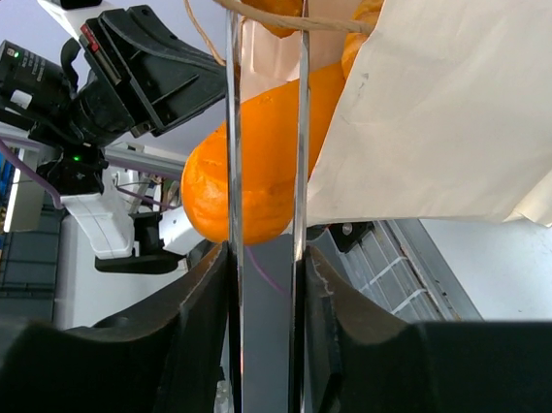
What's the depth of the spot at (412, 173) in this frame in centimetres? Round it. ~23 cm
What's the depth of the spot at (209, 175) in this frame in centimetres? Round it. ~21 cm
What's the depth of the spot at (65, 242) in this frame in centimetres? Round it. ~260 cm
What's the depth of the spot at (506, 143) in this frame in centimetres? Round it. ~25 cm
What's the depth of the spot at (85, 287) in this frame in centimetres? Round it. ~247 cm
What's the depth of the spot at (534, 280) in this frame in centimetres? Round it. ~35 cm
